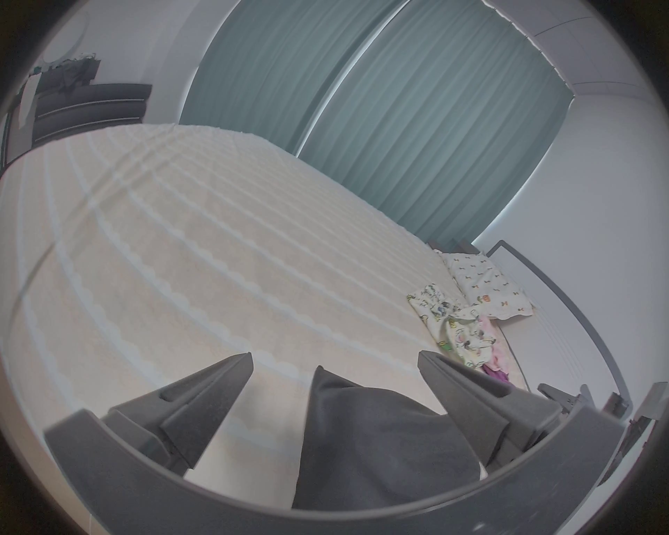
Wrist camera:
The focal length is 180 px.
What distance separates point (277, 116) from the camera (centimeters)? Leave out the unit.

122

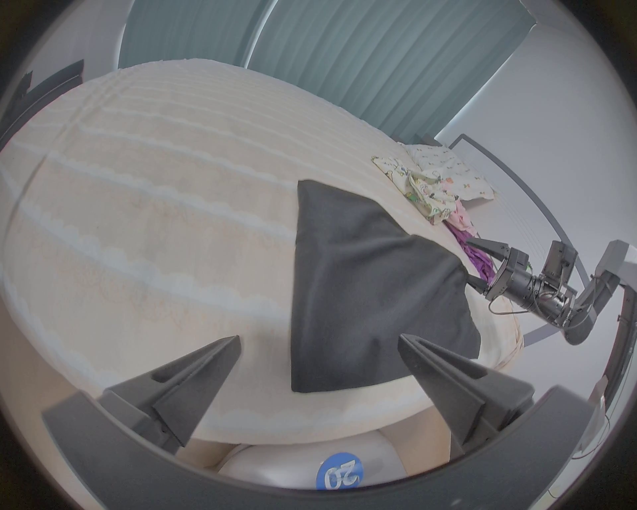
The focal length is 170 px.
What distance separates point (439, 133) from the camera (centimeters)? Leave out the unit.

122

